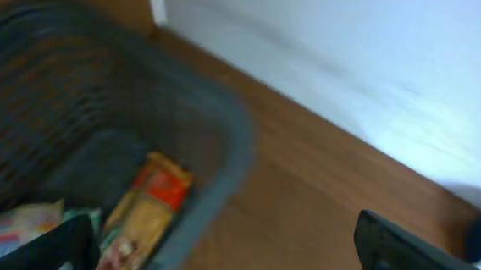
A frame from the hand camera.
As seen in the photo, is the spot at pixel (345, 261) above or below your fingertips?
below
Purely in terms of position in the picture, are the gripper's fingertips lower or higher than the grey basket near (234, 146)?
lower
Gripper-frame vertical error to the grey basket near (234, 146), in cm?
5.0 centimeters down
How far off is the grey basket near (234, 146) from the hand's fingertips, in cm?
roughly 15.3 centimeters
